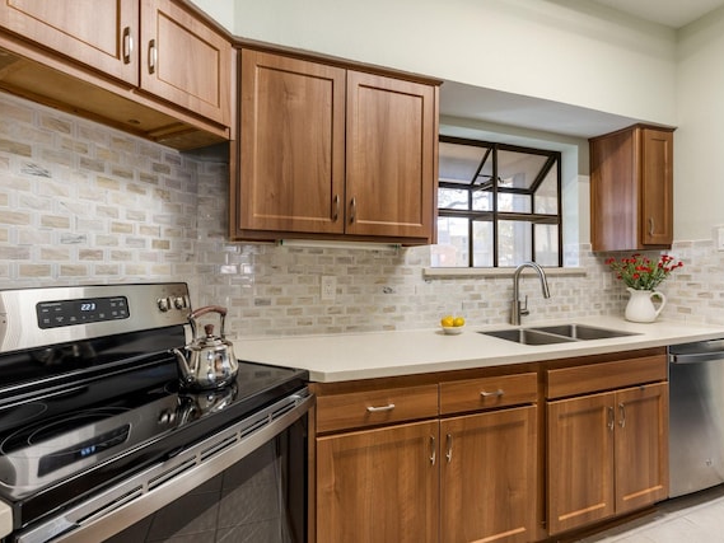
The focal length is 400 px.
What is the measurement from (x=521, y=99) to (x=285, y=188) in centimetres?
135

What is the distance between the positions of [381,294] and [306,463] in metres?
1.00

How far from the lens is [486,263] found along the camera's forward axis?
103 inches

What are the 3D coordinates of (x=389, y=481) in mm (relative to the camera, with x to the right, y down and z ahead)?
(98, 744, 1424)

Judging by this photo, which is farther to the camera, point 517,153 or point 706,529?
point 517,153

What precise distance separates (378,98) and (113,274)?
1.28 meters

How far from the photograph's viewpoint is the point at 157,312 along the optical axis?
1.45 metres

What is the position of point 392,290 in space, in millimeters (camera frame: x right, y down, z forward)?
(163, 103, 2172)

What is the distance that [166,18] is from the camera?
1.27 meters

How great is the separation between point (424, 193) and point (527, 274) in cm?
110

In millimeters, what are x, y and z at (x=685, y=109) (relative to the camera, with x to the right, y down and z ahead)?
(2008, -1005, 2539)

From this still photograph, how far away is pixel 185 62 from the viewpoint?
4.39ft

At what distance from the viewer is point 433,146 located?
1.86m

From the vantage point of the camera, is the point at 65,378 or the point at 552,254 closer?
the point at 65,378

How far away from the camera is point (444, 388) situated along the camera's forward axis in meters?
1.51

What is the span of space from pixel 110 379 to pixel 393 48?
1.72 m

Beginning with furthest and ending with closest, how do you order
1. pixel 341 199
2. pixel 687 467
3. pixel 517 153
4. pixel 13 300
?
pixel 517 153 → pixel 687 467 → pixel 341 199 → pixel 13 300

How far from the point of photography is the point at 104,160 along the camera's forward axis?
1422mm

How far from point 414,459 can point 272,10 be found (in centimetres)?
181

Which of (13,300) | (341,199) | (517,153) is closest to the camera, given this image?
(13,300)

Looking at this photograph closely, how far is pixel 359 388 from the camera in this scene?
140cm

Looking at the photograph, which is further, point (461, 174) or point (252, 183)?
point (461, 174)

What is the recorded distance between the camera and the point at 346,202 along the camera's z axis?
1706mm
